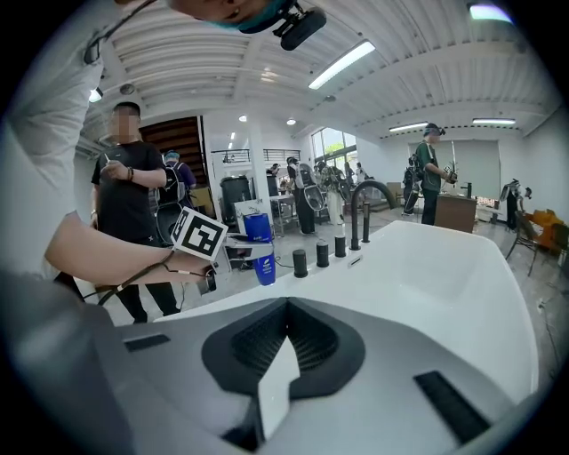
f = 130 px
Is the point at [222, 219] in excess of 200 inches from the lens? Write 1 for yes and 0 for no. 0
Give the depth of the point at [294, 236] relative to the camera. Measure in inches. Roughly 105.3 inches
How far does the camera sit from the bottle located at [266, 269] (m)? Roughly 0.316 metres
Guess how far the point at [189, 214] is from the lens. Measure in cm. Roughly 18.5 centimetres
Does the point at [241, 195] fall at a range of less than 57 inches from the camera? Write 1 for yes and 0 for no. 0
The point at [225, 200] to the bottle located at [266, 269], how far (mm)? Roughly 2707 millimetres
